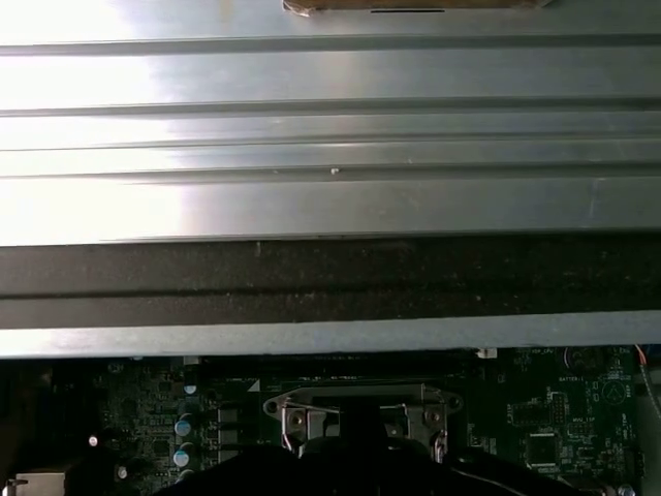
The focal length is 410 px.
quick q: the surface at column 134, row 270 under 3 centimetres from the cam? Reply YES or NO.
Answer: NO.
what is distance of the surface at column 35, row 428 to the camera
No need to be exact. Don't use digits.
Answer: Twenty centimetres.
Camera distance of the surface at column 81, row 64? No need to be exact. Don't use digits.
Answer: Twenty-five centimetres.
